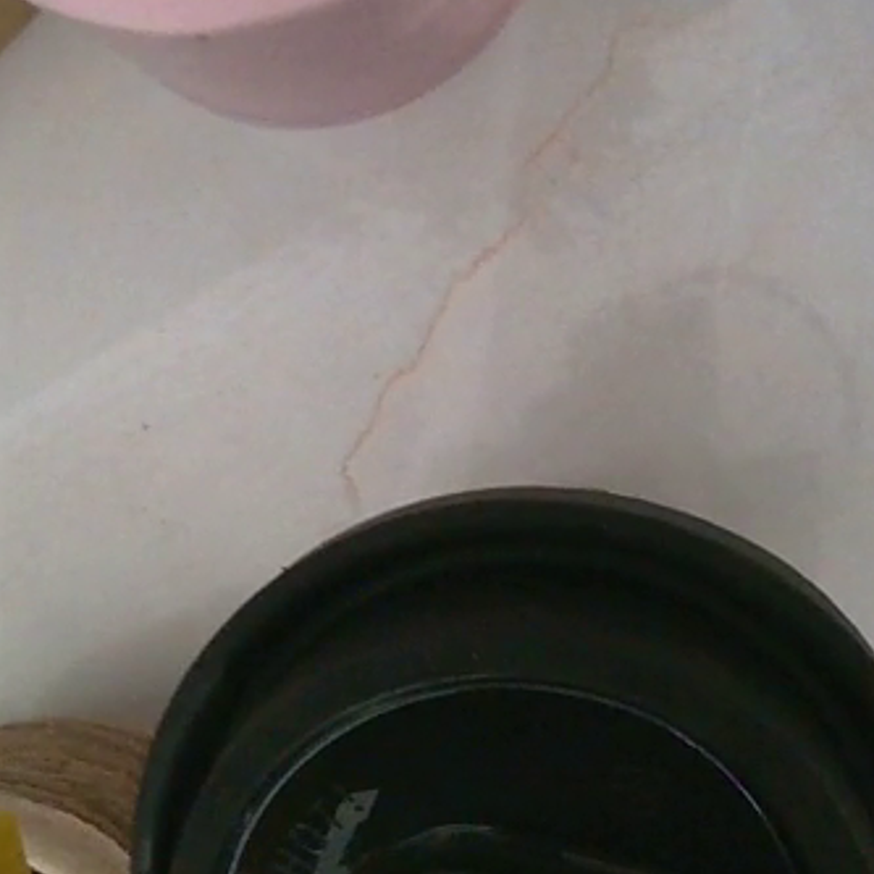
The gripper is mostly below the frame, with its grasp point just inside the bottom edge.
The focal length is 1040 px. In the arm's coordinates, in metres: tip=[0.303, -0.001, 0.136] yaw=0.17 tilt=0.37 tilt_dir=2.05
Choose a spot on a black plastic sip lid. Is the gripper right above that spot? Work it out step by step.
Black plastic sip lid: pixel (531, 762)
Going straight down, the gripper lands at: (513, 865)
Offset right in the picture ≈ 0.002 m
Offset up in the picture ≈ 0.010 m
Picture right, in the arm's axes = (cos(yaw), sin(yaw)) = (cos(0.17), sin(0.17)) = (0.986, 0.169)
Picture up, in the arm's axes = (-sin(yaw), cos(yaw)) = (-0.169, 0.986)
Move = offset right × picture right + offset up × picture up = 0.002 × (0.986, 0.169) + 0.010 × (-0.169, 0.986) = (0.000, 0.010) m
Goal = tip + move = (0.303, -0.001) + (0.000, 0.010) = (0.303, 0.009) m
Length of the move = √(0.000² + 0.010²) = 0.010 m
Lined up (within 0.02 m)? 0.010 < 0.02, so yes
